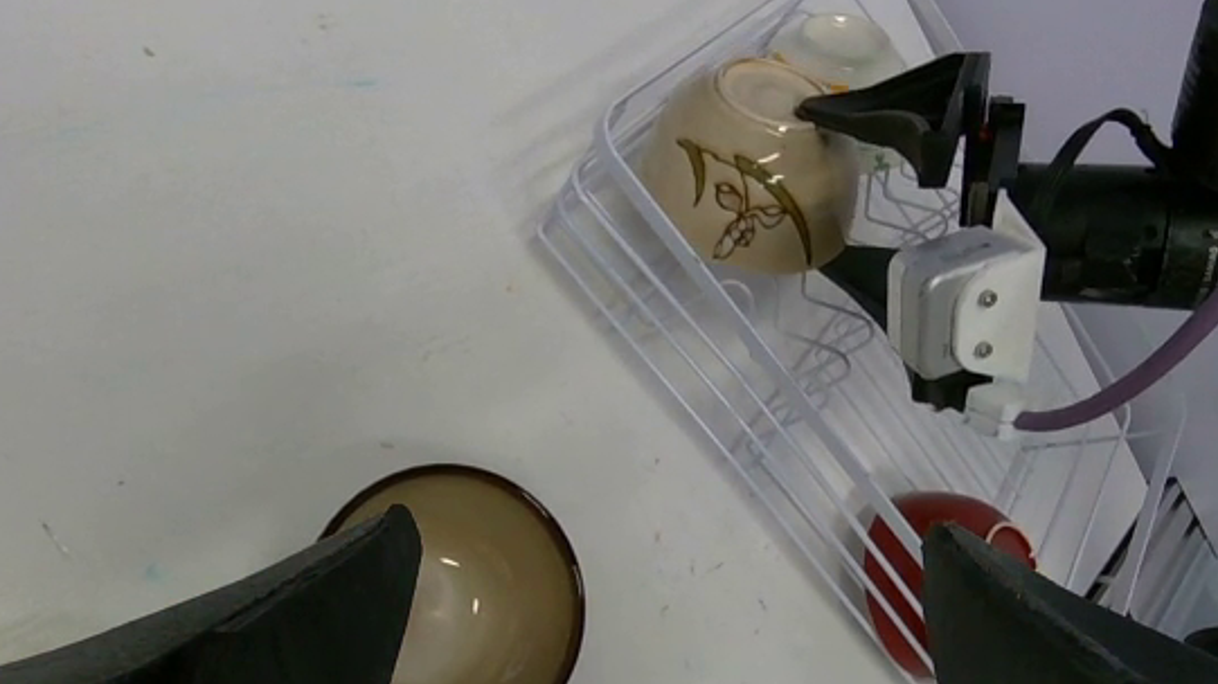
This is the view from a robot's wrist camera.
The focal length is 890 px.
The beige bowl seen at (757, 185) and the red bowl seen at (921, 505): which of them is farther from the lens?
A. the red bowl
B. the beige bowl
A

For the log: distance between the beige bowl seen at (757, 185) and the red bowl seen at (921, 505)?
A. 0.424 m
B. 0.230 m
B

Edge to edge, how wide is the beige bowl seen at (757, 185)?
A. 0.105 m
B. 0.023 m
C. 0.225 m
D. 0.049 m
A

